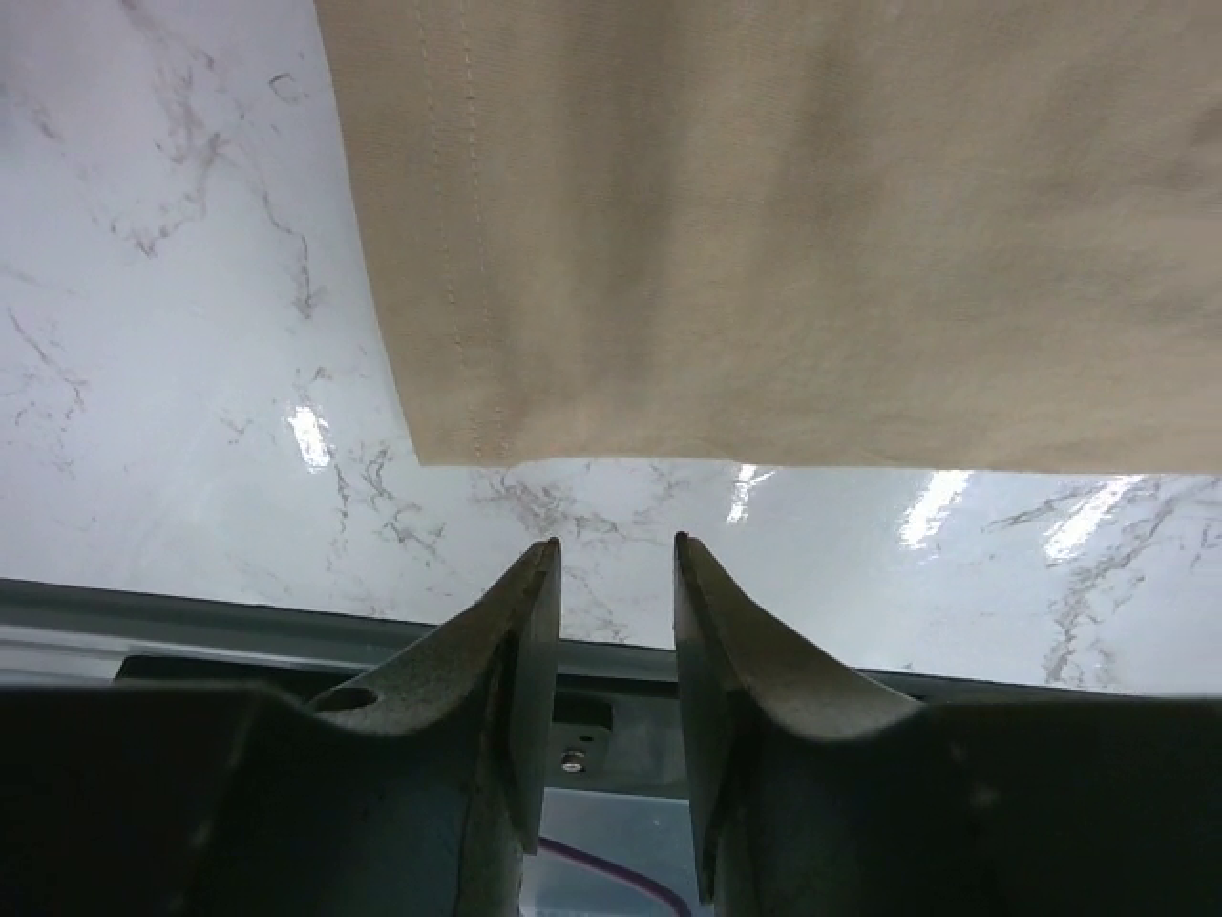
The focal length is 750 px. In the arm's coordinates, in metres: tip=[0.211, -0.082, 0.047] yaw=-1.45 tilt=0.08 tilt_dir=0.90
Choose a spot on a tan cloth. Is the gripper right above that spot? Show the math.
Tan cloth: pixel (753, 230)
Going straight down, the gripper lands at: (624, 416)
Gap right in the picture ≈ 0.024 m
Gap up in the picture ≈ 0.050 m
Picture right, in the arm's axes = (cos(yaw), sin(yaw)) = (cos(-1.45), sin(-1.45)) = (0.121, -0.993)
Picture up, in the arm's axes = (-sin(yaw), cos(yaw)) = (0.993, 0.121)
Move = gap right * picture right + gap up * picture up = 0.024 * (0.121, -0.993) + 0.050 * (0.993, 0.121) = (0.053, -0.018) m
New position = tip + move = (0.211, -0.082) + (0.053, -0.018) = (0.264, -0.100) m
Length of the move = sqrt(0.053^2 + (-0.018)^2) = 0.056 m
Lined up (within 0.02 m)? 0.056 >= 0.02, so no
